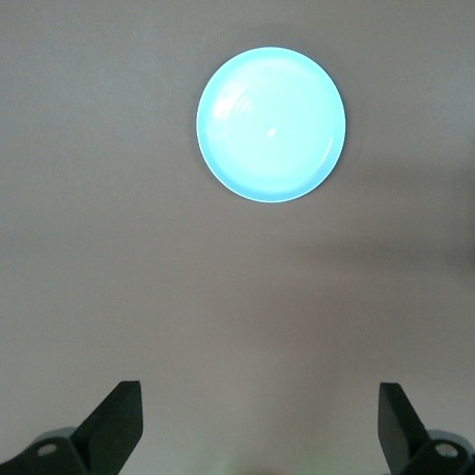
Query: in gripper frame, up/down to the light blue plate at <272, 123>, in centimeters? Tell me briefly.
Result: Shift 19.5 cm up to line up.
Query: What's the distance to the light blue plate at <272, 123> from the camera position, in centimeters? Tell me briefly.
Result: Estimated at 50.9 cm.
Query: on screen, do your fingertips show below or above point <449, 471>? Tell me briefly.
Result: In the image, the fingertips are above point <449, 471>.
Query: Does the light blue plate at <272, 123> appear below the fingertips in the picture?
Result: No.
